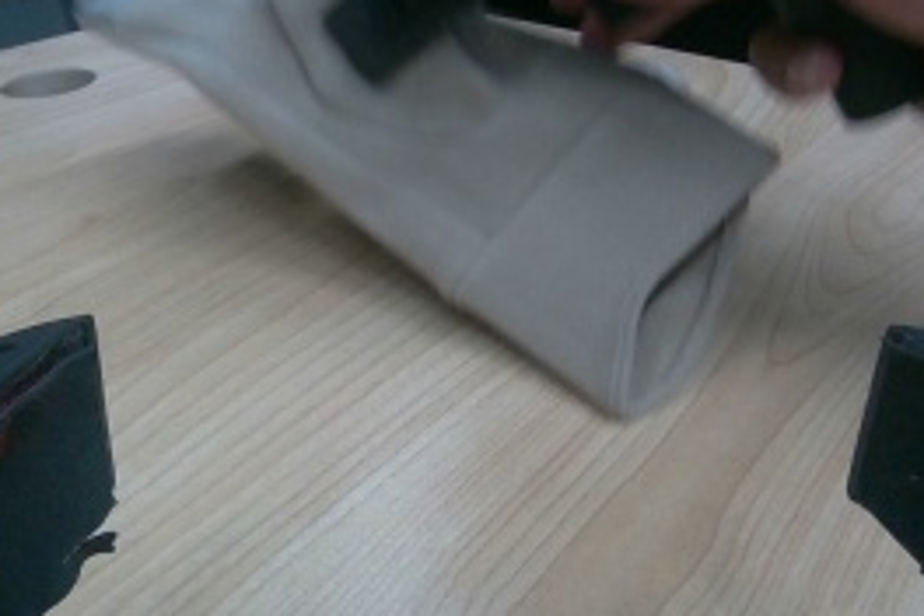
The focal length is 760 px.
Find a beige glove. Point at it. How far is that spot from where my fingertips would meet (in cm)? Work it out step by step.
Where the fingertips would meet: at (474, 373), depth ≈ 11.4 cm
Beige glove: at (530, 169), depth ≈ 20.6 cm
Forward = object depth - fingertip depth = 20.6 - 11.4 = 9.2 cm
Right of the fingertips ≈ 2.3 cm
Down from the fingertips ≈ -4.9 cm
Distance = √(forward² + right² + down²) = √(9.2² + 2.3² + (-4.9)²) = 10.7 cm
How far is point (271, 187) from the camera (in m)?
0.300
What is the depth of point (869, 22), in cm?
17.5
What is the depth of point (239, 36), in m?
0.234
